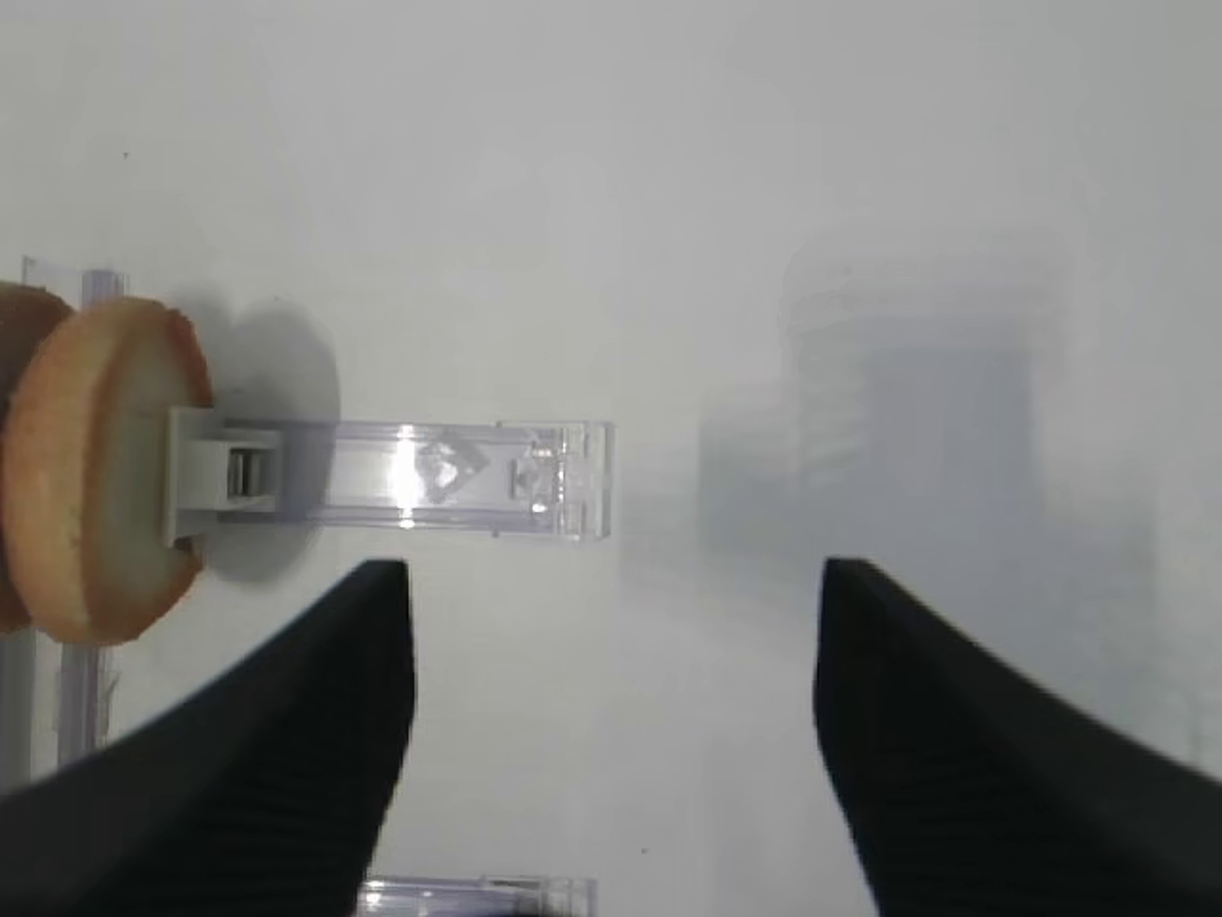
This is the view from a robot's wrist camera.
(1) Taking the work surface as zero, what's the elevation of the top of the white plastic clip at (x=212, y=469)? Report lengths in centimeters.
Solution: 5cm.
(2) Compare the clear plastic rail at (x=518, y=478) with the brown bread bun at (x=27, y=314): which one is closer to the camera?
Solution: The brown bread bun.
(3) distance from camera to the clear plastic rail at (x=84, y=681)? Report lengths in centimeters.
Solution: 31cm.
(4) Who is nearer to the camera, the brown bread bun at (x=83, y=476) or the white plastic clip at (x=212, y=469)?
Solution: The brown bread bun.
